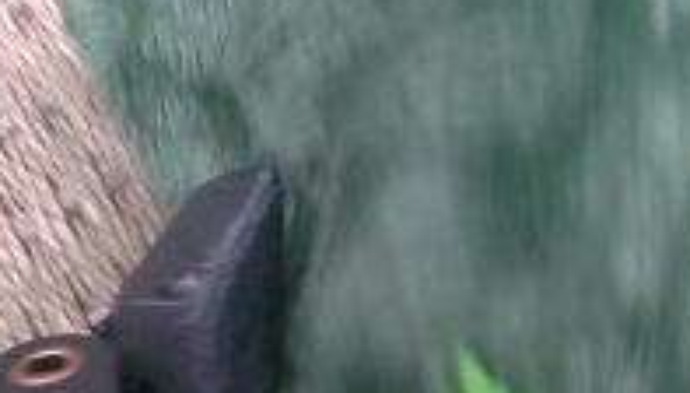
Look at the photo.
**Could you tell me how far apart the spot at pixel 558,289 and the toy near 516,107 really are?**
roughly 1.3 in

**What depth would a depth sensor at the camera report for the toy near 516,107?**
roughly 4.6 in

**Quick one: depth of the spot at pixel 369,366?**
roughly 3.7 in

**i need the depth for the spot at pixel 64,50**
roughly 7.4 in

